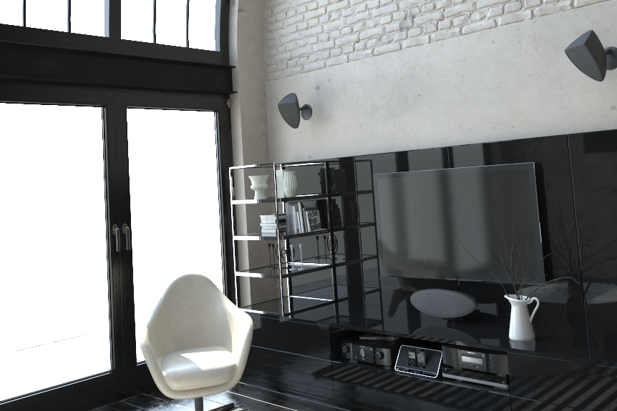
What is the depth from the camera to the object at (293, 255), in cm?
508.6
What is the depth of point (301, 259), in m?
5.035
